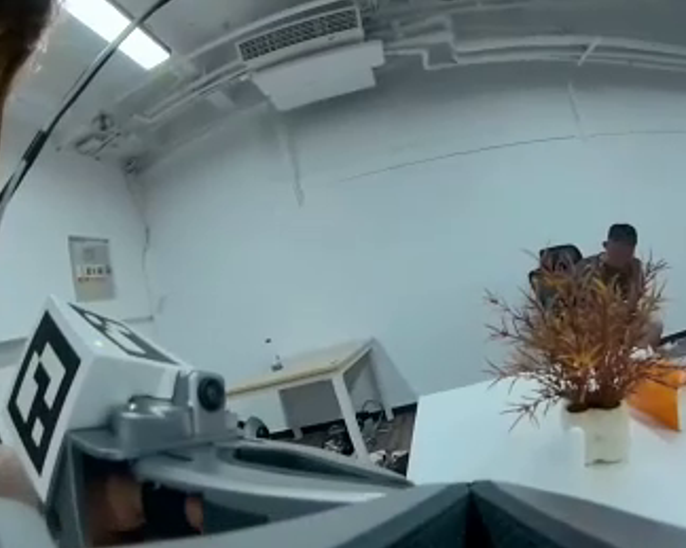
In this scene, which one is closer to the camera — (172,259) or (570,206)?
(570,206)

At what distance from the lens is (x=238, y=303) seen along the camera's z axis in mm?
3082

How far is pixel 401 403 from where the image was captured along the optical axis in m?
2.615

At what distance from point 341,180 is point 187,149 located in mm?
1717

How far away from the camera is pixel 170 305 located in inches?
130.78

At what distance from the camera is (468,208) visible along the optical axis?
2.522 m

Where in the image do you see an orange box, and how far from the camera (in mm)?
(680, 392), 236 mm

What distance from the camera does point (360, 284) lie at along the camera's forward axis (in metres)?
2.752

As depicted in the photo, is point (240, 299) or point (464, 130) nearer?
point (464, 130)

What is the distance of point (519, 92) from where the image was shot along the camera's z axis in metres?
2.445

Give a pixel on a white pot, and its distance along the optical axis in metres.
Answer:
(604,436), 0.257 metres

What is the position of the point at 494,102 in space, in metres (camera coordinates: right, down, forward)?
(1.210, -1.577, 2.504)

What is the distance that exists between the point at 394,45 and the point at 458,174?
3.695 ft

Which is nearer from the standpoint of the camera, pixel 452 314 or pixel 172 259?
pixel 452 314

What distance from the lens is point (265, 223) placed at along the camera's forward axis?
3.029 meters

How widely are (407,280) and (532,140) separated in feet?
5.431

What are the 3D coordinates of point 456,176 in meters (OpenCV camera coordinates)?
(0.898, -0.845, 2.564)

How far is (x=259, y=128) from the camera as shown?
309.6 cm

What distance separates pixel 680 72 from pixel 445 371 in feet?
13.610
